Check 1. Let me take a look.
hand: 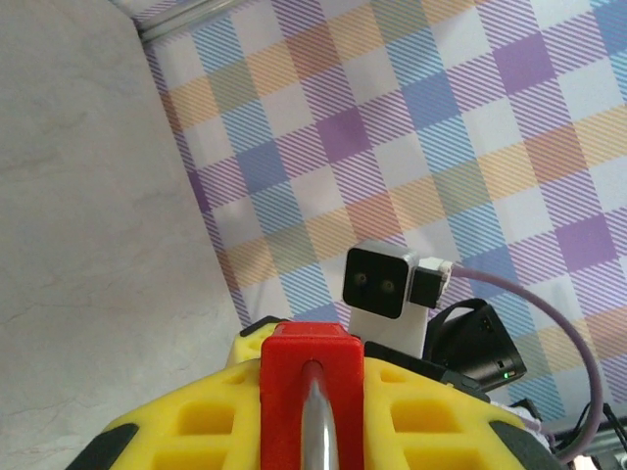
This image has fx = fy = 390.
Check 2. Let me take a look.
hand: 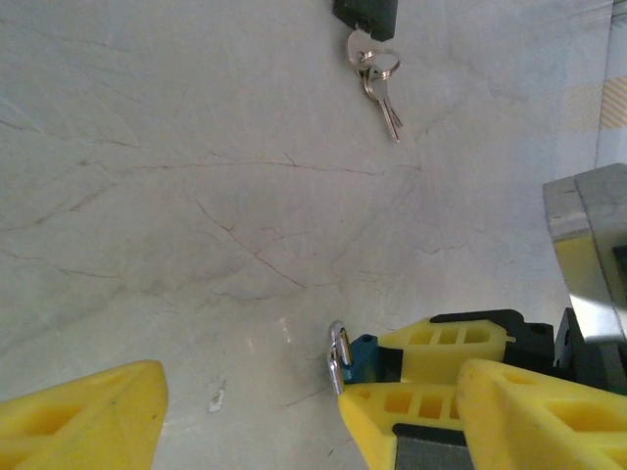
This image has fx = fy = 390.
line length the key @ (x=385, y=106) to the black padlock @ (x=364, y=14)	4.3 cm
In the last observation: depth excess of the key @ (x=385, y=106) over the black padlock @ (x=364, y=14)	2.7 cm
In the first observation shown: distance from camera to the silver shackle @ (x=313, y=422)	6.4 cm
